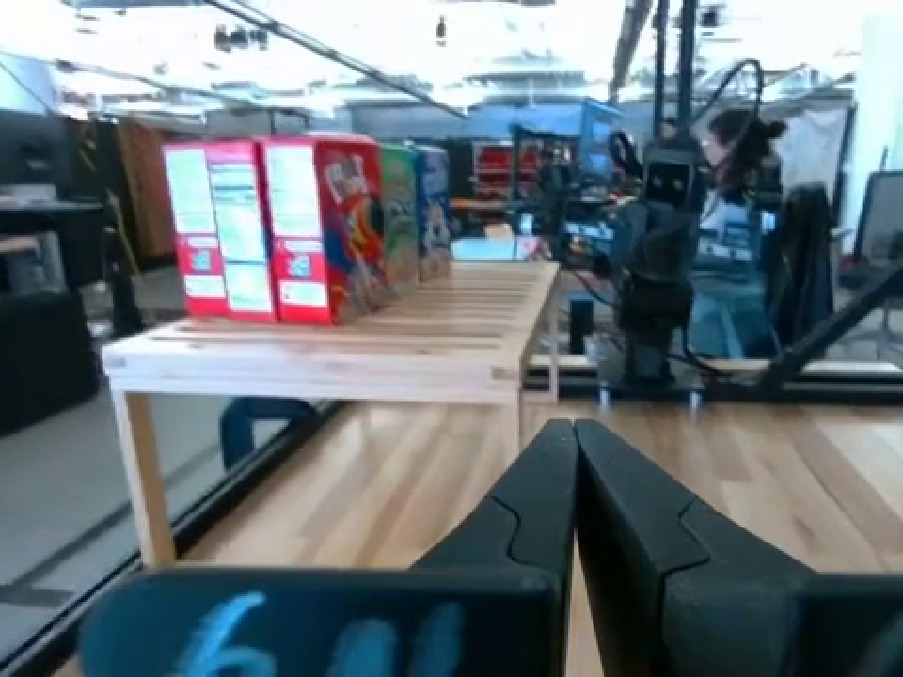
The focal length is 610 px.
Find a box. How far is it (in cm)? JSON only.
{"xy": [320, 168], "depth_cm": 37.9}
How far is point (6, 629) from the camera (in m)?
1.580
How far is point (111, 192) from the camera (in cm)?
398.8
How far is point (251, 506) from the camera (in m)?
0.507
